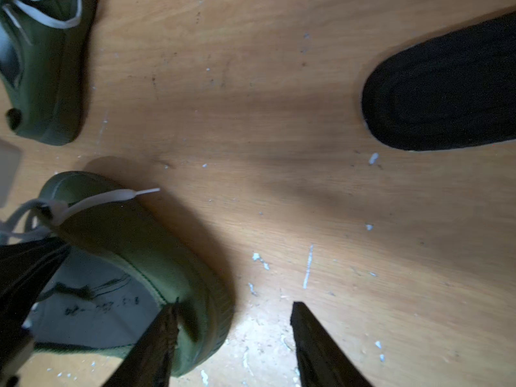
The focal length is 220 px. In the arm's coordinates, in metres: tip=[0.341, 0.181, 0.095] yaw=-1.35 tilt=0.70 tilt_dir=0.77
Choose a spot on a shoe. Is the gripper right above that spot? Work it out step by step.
Shoe: pixel (32, 35)
Spot straight below the gripper: (271, 272)
Error right in the picture ~ -0.248 m
Error up in the picture ~ 0.226 m
Picture right, in the arm's axes = (cos(yaw), sin(yaw)) = (cos(-1.35), sin(-1.35)) = (0.219, -0.976)
Picture up, in the arm's axes = (-sin(yaw), cos(yaw)) = (0.976, 0.219)
Move = error right * picture right + error up * picture up = -0.248 * (0.219, -0.976) + 0.226 * (0.976, 0.219) = (0.166, 0.292) m
New position = tip + move = (0.341, 0.181) + (0.166, 0.292) = (0.507, 0.473) m
Distance to move = sqrt(0.166**2 + 0.292**2) = 0.336 m
Lined up (within 0.02 m)? 0.336 >= 0.02, so no
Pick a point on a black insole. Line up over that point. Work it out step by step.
Black insole: pixel (449, 94)
Spot straight below the gripper: (271, 272)
Error right in the picture ~ 0.112 m
Error up in the picture ~ 0.110 m
Picture right, in the arm's axes = (cos(yaw), sin(yaw)) = (cos(-1.35), sin(-1.35)) = (0.219, -0.976)
Picture up, in the arm's axes = (-sin(yaw), cos(yaw)) = (0.976, 0.219)
Move = error right * picture right + error up * picture up = 0.112 * (0.219, -0.976) + 0.110 * (0.976, 0.219) = (0.132, -0.085) m
New position = tip + move = (0.341, 0.181) + (0.132, -0.085) = (0.473, 0.096) m
Distance to move = sqrt(0.132**2 + (-0.085)**2) = 0.157 m
Lined up already (within 0.02 m)? 0.157 >= 0.02, so no
